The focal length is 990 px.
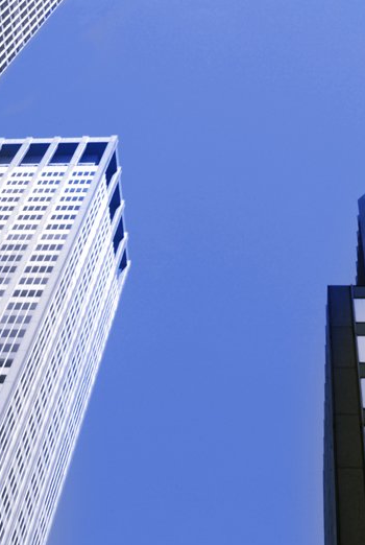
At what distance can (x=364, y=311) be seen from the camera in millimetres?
57508

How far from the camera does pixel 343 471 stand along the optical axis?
47.1 metres

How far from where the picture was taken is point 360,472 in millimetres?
46911

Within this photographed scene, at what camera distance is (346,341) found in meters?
54.9

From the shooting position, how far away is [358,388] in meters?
51.9

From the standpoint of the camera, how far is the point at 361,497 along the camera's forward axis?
45.6 m
